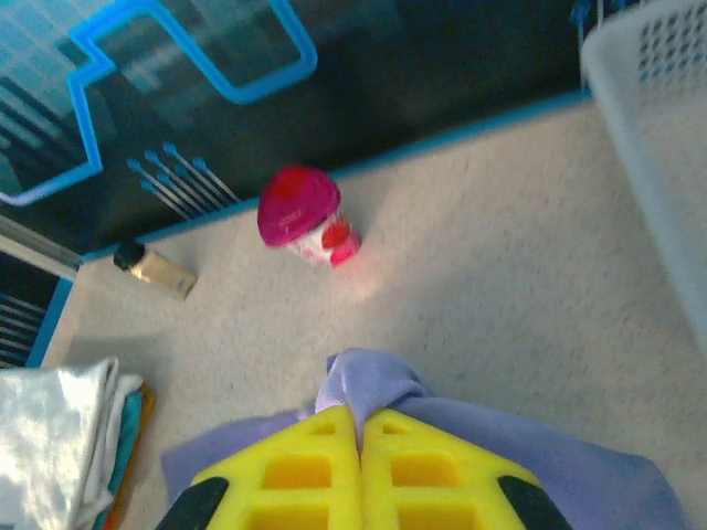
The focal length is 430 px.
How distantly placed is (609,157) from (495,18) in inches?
7.11

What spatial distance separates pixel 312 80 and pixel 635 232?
0.37 metres

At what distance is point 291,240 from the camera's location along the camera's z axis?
1.486 ft

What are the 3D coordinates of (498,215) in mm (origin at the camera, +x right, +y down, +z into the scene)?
(152, -57, 458)

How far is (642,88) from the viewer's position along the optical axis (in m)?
0.41

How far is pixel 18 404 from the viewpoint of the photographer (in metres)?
0.54

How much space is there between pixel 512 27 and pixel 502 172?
5.76 inches

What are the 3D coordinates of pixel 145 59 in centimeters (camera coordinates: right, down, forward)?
(-23.7, -23.7, 48.3)

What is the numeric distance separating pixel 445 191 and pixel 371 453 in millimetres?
463

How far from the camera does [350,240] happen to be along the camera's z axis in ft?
1.64

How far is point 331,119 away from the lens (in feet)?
1.79

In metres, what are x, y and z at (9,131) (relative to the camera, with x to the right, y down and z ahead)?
(-0.470, -0.187, 0.582)

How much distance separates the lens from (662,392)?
324mm

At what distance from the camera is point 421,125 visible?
548 millimetres

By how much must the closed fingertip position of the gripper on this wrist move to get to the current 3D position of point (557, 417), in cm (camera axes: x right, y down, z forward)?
(16.2, 8.6, 25.4)

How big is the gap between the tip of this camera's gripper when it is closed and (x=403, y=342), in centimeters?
35.3

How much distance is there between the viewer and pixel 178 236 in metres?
0.71

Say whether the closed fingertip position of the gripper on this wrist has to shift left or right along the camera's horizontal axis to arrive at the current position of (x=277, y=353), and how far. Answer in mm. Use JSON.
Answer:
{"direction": "left", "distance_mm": 92}

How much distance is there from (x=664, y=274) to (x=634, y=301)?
0.112ft

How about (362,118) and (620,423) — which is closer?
(620,423)

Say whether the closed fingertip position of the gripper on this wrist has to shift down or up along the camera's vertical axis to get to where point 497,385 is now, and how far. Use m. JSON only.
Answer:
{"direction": "down", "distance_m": 0.068}

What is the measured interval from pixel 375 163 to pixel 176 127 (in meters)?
0.27

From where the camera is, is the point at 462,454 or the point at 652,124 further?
the point at 652,124

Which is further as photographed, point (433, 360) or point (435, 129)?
point (435, 129)

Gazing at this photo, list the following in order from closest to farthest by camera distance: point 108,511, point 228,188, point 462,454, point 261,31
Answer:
1. point 462,454
2. point 261,31
3. point 108,511
4. point 228,188

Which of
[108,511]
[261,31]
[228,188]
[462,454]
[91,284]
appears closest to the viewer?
[462,454]

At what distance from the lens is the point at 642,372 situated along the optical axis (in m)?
0.34
